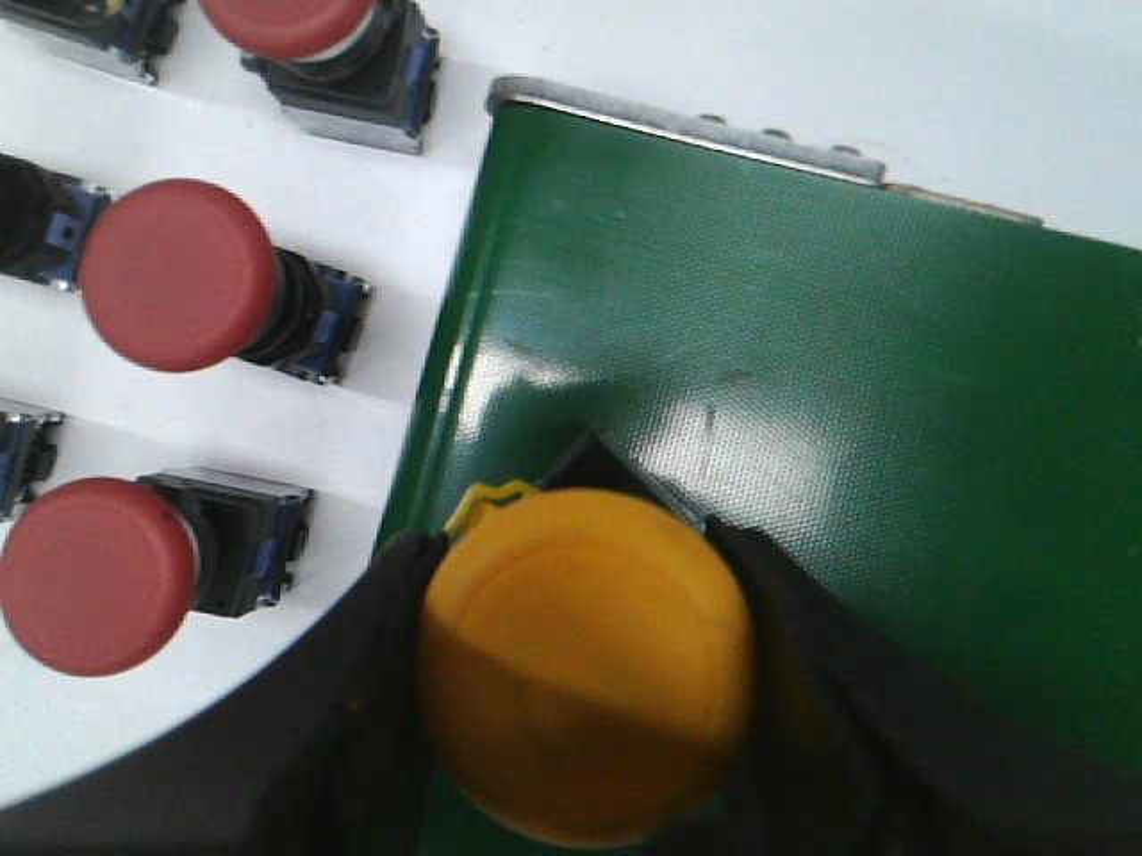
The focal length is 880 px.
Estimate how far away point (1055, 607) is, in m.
0.169
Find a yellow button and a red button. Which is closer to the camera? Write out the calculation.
Yellow button: at (589, 633), depth ≈ 9.6 cm
Red button: at (100, 553), depth ≈ 17.2 cm
Depths: 9.6 < 17.2
Closer to the camera: yellow button
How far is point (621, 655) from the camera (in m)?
0.096
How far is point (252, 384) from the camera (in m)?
0.248
